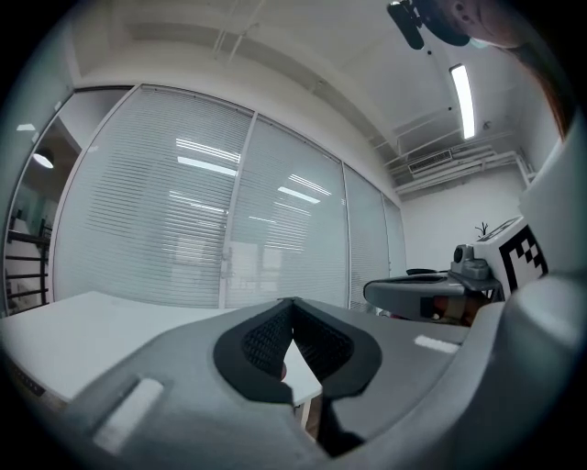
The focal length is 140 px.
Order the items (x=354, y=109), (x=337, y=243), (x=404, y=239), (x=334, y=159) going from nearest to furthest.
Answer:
(x=337, y=243), (x=334, y=159), (x=354, y=109), (x=404, y=239)

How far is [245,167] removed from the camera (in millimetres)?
869

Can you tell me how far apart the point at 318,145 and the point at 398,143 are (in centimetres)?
222.4

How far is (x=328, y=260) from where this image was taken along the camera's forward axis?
1135 mm

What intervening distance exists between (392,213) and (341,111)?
6.884 ft

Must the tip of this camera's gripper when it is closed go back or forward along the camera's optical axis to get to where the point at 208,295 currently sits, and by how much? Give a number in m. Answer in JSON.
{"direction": "forward", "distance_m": 0.506}

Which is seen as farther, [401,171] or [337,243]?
[401,171]

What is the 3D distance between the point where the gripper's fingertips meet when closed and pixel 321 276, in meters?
1.018

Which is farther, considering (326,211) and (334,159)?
(334,159)

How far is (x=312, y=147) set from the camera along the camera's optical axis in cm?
132.6

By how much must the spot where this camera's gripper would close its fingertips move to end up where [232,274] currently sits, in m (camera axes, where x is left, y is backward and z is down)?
(0.346, -0.597, 0.179)

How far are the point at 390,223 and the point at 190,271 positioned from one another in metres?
2.766

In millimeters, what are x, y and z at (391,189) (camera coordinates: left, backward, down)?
(-2107, -2580, -916)

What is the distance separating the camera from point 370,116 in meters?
1.789

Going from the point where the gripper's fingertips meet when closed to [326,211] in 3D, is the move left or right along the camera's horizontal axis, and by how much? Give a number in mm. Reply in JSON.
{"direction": "right", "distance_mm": 293}

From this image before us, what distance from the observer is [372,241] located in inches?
64.77

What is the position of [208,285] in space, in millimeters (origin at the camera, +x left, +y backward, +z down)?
(443, -627, 277)

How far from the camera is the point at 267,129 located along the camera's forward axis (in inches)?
41.08

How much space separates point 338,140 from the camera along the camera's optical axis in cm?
162.7

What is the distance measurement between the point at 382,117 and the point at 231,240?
2955mm

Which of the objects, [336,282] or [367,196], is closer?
[336,282]

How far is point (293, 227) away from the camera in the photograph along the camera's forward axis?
997 mm

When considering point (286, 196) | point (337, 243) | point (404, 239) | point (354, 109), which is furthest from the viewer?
point (404, 239)

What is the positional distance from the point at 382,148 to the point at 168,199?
3620 mm

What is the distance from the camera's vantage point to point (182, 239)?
59.8cm

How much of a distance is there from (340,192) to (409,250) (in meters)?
2.462

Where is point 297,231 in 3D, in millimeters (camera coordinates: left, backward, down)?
(-26, -1012, 0)
